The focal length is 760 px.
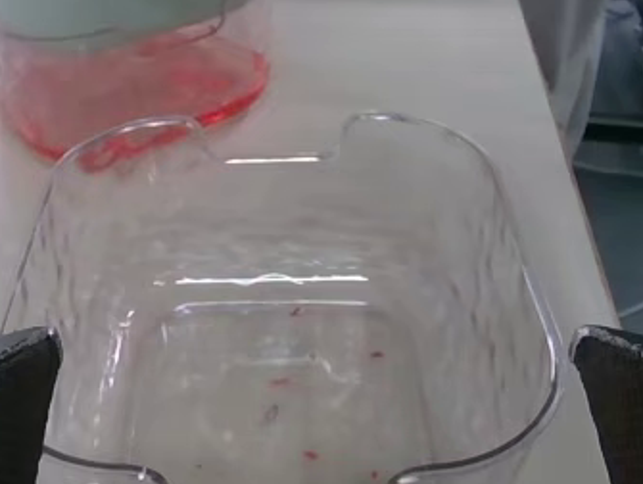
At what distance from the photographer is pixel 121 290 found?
305mm

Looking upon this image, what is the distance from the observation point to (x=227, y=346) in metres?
0.287

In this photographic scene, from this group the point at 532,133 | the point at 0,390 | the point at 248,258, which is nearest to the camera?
the point at 0,390

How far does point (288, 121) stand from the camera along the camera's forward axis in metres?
0.410

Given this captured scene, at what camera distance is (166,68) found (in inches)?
14.56

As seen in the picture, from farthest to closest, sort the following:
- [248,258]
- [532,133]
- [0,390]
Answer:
[532,133]
[248,258]
[0,390]

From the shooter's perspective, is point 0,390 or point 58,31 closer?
point 0,390

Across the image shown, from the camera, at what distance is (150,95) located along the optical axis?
36.8 cm

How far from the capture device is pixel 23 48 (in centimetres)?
33.1

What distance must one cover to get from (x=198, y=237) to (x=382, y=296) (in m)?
0.085

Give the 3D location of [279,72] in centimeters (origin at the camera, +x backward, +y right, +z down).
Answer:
(-45.2, -2.5, -9.9)

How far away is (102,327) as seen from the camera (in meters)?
0.289

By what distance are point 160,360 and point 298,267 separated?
0.243 ft

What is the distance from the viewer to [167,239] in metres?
0.328

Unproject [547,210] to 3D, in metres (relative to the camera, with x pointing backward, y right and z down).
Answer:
(-0.360, 0.103, -0.014)

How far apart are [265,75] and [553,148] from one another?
0.525 feet

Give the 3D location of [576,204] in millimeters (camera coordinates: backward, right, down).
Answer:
(-364, 118, -17)

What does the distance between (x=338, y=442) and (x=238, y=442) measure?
3.4 cm

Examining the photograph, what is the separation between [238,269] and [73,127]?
0.110 metres

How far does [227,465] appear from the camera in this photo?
0.246 metres

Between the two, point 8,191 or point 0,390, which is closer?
point 0,390

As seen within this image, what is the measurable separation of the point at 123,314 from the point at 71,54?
122mm
